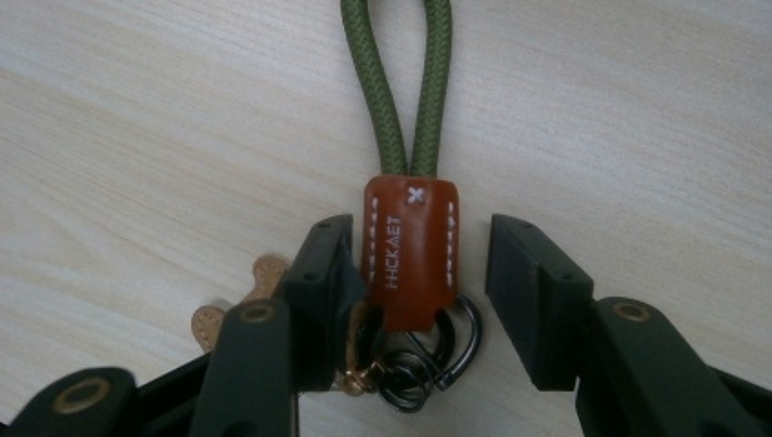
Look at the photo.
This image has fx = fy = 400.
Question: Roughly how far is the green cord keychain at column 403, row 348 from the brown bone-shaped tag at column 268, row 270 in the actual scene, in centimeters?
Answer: 4.6

